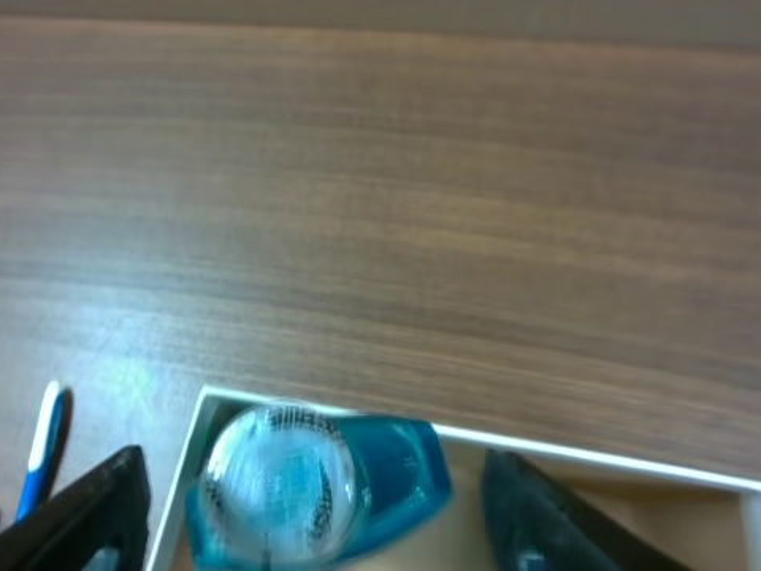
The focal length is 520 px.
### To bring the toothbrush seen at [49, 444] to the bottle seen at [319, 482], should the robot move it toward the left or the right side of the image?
right

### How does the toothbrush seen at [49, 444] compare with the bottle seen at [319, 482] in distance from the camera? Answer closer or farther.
farther

